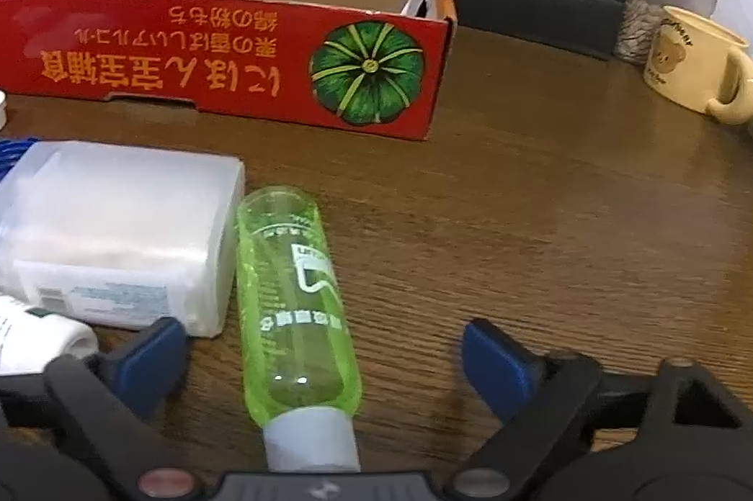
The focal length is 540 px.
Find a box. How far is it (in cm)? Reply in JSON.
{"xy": [259, 29], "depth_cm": 26.5}
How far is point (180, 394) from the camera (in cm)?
15.1
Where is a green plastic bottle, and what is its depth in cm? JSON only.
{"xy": [303, 379], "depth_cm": 12.7}
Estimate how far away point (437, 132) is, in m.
0.31
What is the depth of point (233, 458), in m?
0.14
